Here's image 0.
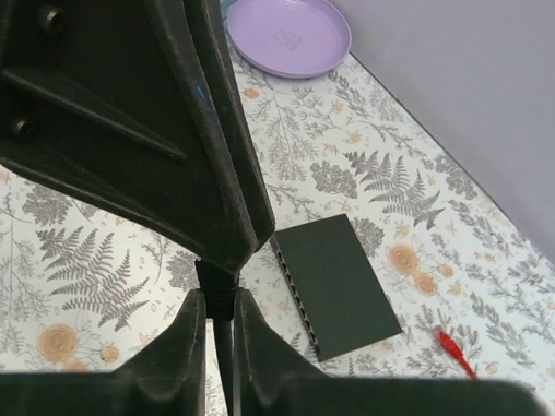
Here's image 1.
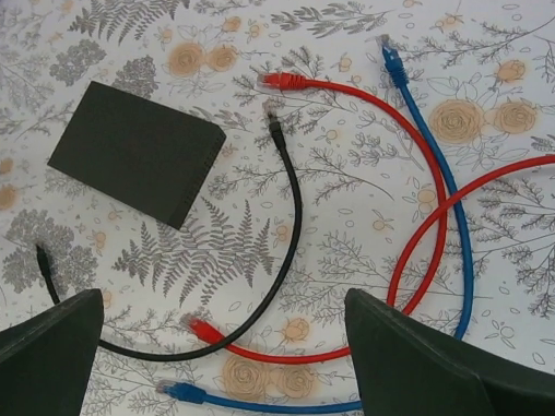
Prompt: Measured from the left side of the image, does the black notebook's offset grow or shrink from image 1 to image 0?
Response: grow

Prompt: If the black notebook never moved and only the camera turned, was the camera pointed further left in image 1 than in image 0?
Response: no

